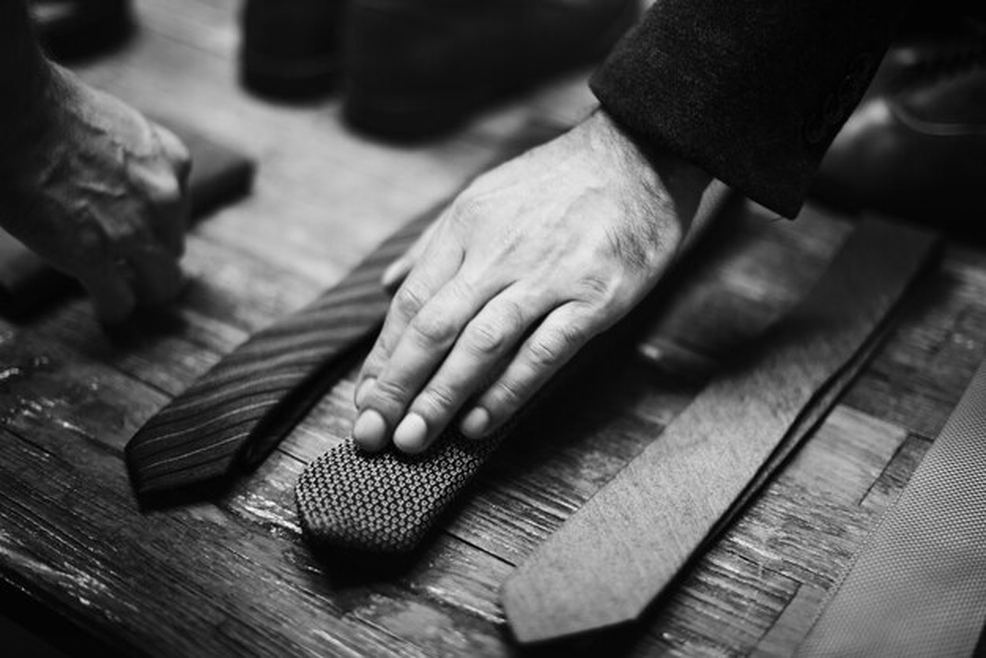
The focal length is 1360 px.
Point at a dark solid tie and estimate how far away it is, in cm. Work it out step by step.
Pixel: (714, 447)
Edges: (528, 639), (925, 233)
Span in the image = √((925 - 528)² + (639 - 233)²) = 568 px
Real span ≈ 29.0 cm
Depth = focal length × real span / span in the image = 1360 × 29.0 / 568 = 69.4 cm
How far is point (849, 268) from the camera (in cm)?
82.8
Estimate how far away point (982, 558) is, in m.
0.648
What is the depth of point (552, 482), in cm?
70.6
